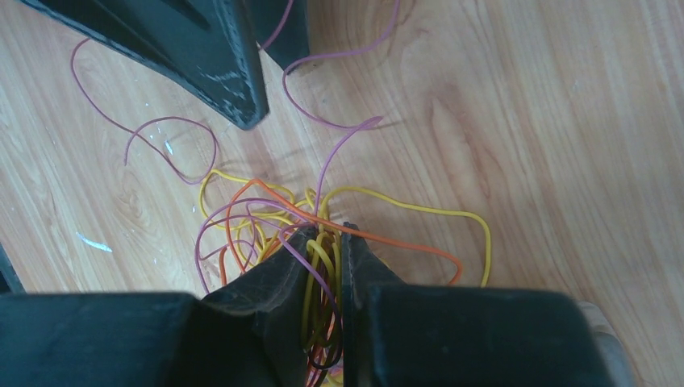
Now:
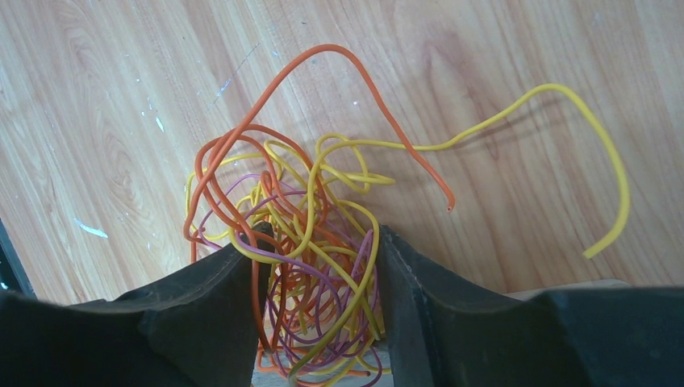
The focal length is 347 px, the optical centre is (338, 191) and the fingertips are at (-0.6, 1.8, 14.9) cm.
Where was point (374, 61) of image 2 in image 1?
[381, 105]
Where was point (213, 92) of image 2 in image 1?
[224, 122]
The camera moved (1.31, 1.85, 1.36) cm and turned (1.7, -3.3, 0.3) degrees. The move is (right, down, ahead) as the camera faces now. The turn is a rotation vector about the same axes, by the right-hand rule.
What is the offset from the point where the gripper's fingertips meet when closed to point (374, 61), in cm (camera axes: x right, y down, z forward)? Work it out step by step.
Match in image 1: (381, 105)
Lens distortion: small
Without the rotation = (381, 105) rotated by (-1.7, 3.3, -0.3) degrees = (401, 115)
Parallax in y = 115 - 61 = 54 px
Pixels from centre = 115 - 191 = -76 px
Depth = (focal length * move down - pixels from centre * move ahead) / parallax = (347 * 1.85 - (-76) * 1.36) / 54 = (641.95 - (-103.36)) / 54 = 745.31 / 54 = 13.8 cm
Right of the camera = (x - centre x) * depth / focal length = (374 - 338) * 13.8 / 347 = 1.4 cm
Down from the camera = (y - centre y) * depth / focal length = (61 - 191) * 13.8 / 347 = -5.2 cm
Offset = (right, down, depth) - fingertips = (1.4, -5.2, 13.8) - (-0.6, 1.8, 14.9) = (2.0, -7.0, -1.1) cm
Between the fingers? no
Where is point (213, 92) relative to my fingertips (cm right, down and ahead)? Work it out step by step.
Match in image 1: (224, 122)
Lens distortion: small
Without the rotation = (224, 122) rotated by (-1.7, 3.3, -0.3) degrees = (246, 134)
Parallax in y = 134 - 92 = 42 px
Pixels from centre = 134 - 191 = -57 px
Depth = (focal length * move down - pixels from centre * move ahead) / parallax = (347 * 1.85 - (-57) * 1.36) / 42 = (641.95 - (-77.52)) / 42 = 719.47 / 42 = 17.1 cm
Right of the camera = (x - centre x) * depth / focal length = (213 - 338) * 17.1 / 347 = -6.2 cm
Down from the camera = (y - centre y) * depth / focal length = (92 - 191) * 17.1 / 347 = -4.9 cm
Offset = (right, down, depth) - fingertips = (-6.2, -4.9, 17.1) - (-0.6, 1.8, 14.9) = (-5.6, -6.7, 2.2) cm
Between the fingers? no
